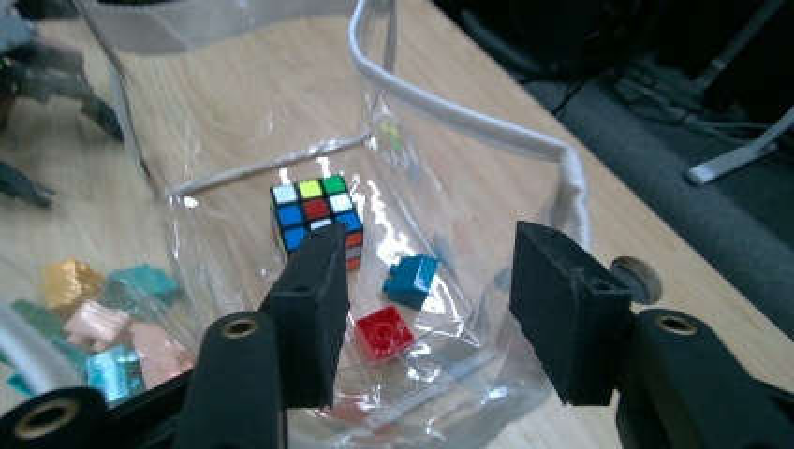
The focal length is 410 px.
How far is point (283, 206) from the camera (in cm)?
28.5
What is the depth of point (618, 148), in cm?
147.3
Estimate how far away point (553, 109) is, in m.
1.552
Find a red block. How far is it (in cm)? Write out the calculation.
Location: (384, 335)
Edge pixels: (373, 312), (393, 352)
Apparent size = sqrt((393 - 373)^2 + (352 - 312)^2) = 45 px
Actual size: about 3.1 cm
Distance = focal length * actual size / apparent size = 410 * 3.1 / 45 = 28.2 cm
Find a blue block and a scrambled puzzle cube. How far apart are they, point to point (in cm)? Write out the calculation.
Blue block: pixel (407, 285), depth: about 30.0 cm
Scrambled puzzle cube: pixel (313, 202), depth: about 29.1 cm
Offset across the image: about 9.0 cm
Depth offset = 30.0 - 29.1 = 0.9 cm
Total distance = sqrt(offset across the image^2 + depth offset^2) = sqrt(9.0^2 + 0.9^2) = 9.0 cm
